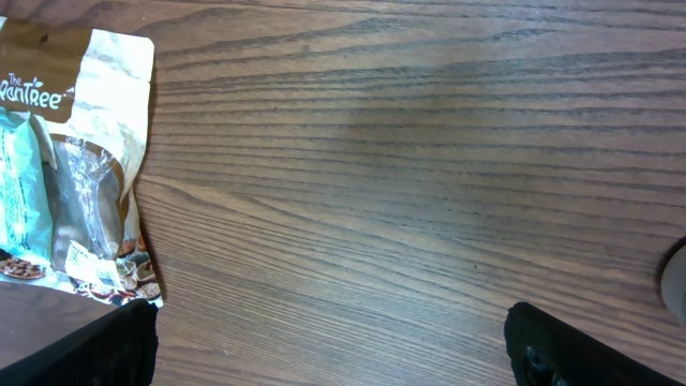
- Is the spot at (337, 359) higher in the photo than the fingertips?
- No.
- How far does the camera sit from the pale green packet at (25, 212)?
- It's roughly 0.259 m from the lens.
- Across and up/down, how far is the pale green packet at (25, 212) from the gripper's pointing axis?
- You'd move 0.238 m to the left and 0.051 m down.
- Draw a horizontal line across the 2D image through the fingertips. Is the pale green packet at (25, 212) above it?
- Yes.
